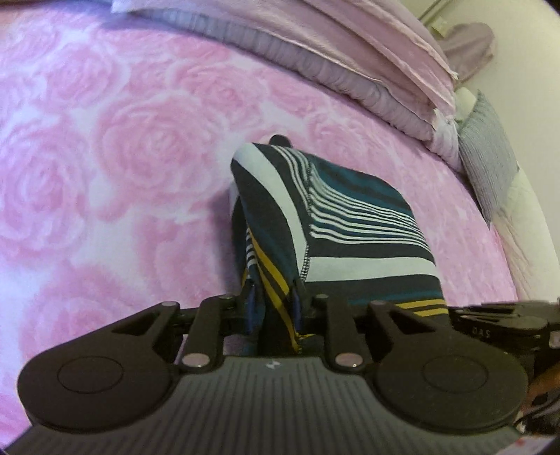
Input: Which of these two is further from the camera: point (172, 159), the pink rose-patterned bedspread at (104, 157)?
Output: Point (172, 159)
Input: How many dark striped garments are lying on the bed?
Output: One
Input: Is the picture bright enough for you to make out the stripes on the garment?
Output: Yes, the lighting is bright enough to show the stripes clearly.
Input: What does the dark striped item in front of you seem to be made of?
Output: Soft fabric
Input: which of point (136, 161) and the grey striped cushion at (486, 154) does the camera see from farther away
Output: The grey striped cushion at (486, 154)
